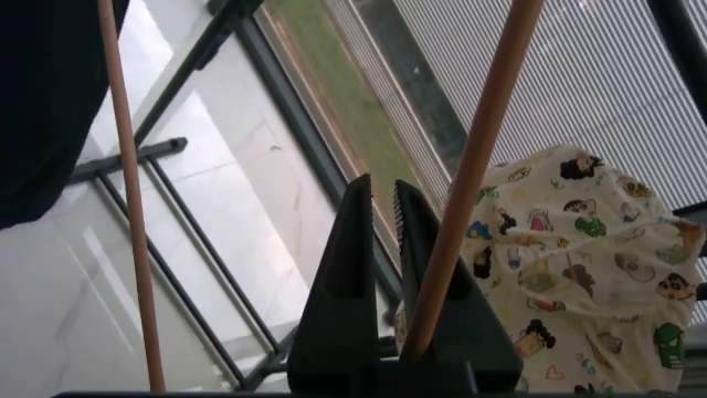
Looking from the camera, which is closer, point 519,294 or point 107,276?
point 519,294

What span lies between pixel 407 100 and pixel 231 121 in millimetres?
624

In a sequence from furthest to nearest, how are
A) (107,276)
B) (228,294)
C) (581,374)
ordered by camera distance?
(228,294) → (107,276) → (581,374)

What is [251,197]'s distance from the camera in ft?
3.945

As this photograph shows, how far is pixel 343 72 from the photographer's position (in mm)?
1342

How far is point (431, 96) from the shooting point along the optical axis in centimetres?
121.7

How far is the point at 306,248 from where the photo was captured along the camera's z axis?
129.8 cm

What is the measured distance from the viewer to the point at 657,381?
0.416 metres

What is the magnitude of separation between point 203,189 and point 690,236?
1.095 metres

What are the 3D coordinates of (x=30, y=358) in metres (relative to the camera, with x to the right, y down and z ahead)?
(-0.631, 0.317, 0.694)

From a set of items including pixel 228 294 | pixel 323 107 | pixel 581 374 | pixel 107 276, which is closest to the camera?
pixel 581 374

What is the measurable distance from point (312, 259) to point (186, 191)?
0.488 m

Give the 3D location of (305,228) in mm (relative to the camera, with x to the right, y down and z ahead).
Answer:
(-168, 111, 1326)

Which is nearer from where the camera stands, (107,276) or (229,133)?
(107,276)

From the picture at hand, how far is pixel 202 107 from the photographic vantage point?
3.895 feet

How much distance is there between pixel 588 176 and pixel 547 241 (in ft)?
0.463

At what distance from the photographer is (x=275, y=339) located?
1075 millimetres

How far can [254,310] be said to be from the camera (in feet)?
3.471

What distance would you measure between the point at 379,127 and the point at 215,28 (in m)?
0.804

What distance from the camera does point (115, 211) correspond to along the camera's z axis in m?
0.890

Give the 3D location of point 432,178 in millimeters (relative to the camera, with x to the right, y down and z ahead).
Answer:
(302, -73, 1321)

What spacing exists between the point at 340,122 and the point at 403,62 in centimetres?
33.9
